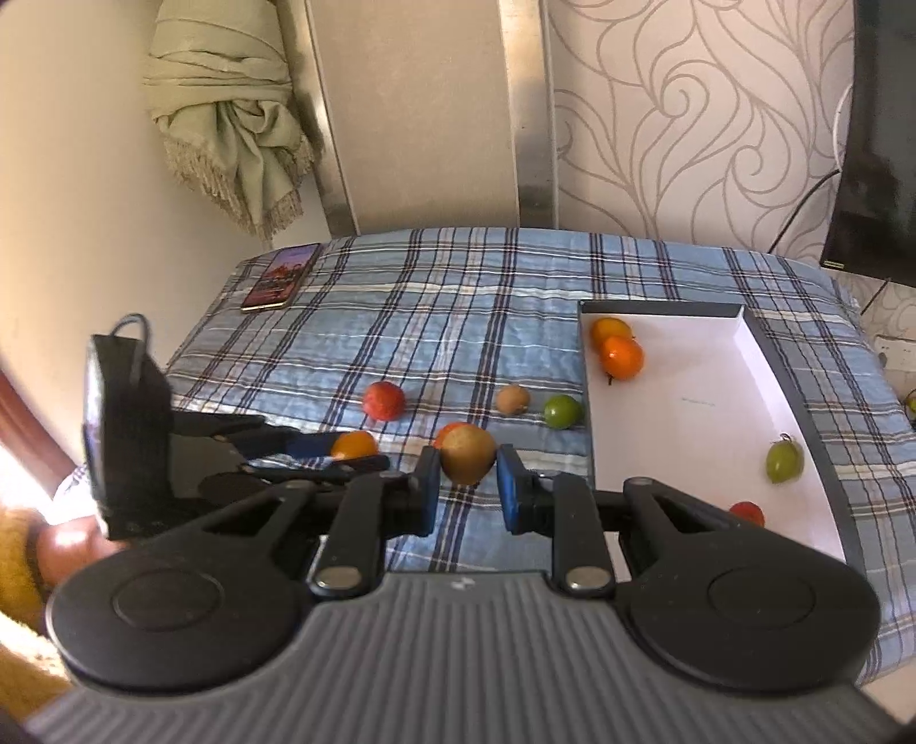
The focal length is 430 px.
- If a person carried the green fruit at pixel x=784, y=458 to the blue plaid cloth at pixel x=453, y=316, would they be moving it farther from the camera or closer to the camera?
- Farther.
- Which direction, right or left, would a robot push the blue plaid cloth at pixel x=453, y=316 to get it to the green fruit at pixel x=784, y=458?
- Right.
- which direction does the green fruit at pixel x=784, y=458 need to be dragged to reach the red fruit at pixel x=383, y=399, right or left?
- Left.
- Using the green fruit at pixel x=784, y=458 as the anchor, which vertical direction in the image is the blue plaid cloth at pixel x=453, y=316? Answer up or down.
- Up.
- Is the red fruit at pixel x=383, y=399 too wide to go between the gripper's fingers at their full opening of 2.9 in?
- No.
